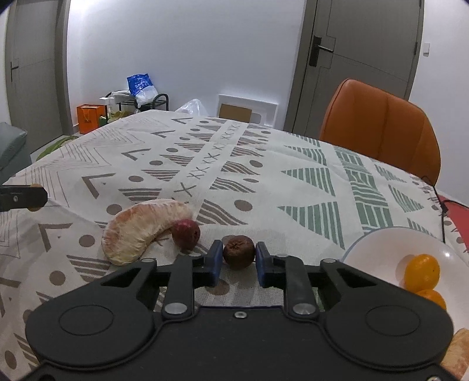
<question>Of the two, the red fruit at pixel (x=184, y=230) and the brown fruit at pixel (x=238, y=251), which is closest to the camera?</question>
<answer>the brown fruit</answer>
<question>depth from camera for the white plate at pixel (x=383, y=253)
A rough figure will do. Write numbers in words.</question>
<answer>sixteen centimetres</answer>
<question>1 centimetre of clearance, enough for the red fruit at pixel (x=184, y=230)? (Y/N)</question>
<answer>N</answer>
